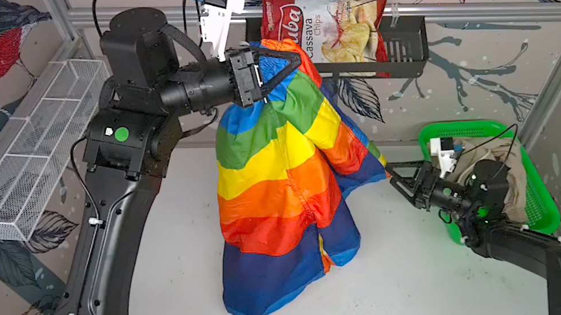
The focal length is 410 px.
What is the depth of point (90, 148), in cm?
43.3
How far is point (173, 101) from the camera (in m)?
0.483
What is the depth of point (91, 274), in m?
0.416
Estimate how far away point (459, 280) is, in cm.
96.1
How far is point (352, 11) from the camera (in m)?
0.881
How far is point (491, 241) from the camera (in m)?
0.701
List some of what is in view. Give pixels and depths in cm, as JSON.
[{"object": "white wire mesh shelf", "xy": [9, 204], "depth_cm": 71.2}]
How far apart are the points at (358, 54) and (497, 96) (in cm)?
50.9
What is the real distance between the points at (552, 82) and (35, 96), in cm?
124.3
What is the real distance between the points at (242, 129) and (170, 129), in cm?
17.5
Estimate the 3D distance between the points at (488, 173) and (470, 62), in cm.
49.7
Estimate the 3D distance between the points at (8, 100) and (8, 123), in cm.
6.1
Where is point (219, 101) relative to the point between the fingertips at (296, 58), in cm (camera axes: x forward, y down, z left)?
-4.3, 6.5, 9.5
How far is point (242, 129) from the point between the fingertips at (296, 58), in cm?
13.8
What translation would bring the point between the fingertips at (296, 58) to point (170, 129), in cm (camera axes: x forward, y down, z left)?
-9.6, 10.7, 13.7
